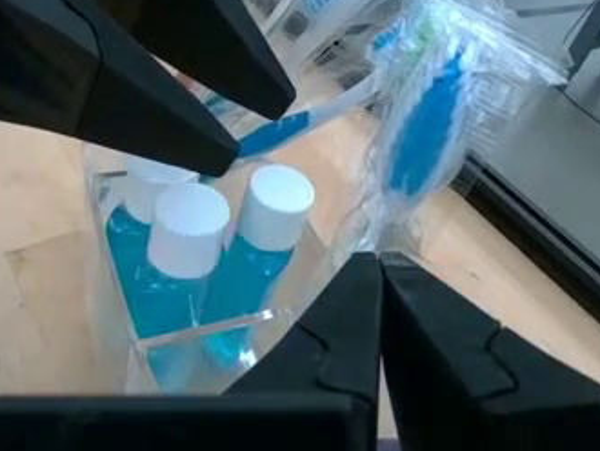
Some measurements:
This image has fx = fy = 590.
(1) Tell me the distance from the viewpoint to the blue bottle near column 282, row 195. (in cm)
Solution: 18.0 centimetres.
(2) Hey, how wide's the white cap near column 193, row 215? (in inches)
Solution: 0.8 inches.
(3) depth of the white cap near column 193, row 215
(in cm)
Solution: 16.7 centimetres.
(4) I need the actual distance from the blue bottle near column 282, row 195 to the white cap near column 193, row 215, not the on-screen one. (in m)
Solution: 0.029 metres.
